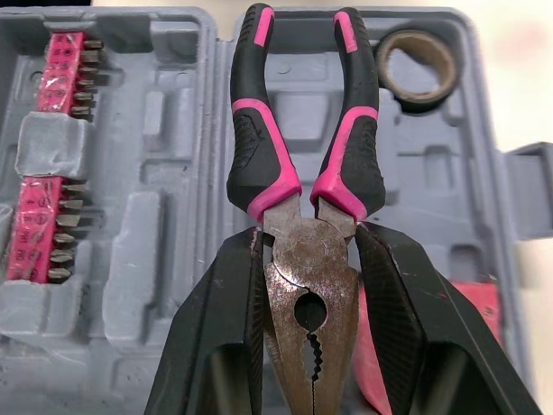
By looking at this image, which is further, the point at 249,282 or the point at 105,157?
the point at 105,157

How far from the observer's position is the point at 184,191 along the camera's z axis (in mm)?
156

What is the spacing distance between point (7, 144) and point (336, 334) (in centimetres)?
18.2

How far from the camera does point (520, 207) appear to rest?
146 millimetres

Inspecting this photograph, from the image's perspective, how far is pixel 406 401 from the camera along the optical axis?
0.064 metres

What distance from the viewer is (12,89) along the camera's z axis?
181 millimetres

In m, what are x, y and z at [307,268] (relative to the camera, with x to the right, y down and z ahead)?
(0.008, 0.015, 0.090)

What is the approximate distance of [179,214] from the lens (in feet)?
0.505

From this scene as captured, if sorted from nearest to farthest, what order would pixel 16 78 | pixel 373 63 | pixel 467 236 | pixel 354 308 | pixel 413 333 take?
pixel 413 333
pixel 354 308
pixel 373 63
pixel 467 236
pixel 16 78

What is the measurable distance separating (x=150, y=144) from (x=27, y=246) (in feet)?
0.224

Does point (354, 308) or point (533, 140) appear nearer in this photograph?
point (354, 308)

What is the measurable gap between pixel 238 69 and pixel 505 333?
0.143m

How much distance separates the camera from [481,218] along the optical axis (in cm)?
15.3

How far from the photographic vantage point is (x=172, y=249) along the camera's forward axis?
0.152 m

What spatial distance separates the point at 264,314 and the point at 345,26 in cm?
10.4

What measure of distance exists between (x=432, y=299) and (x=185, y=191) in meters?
0.118

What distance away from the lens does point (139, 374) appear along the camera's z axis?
0.140m

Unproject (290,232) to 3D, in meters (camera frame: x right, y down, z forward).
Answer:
(0.004, 0.007, 0.094)

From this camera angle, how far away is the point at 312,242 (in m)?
0.092

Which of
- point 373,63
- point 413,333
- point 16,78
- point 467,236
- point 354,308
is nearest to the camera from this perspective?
point 413,333

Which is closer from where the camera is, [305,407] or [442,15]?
[305,407]

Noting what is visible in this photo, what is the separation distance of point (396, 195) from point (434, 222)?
2.1 cm

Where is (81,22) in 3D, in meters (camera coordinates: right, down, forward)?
(-0.097, -0.092, 0.175)
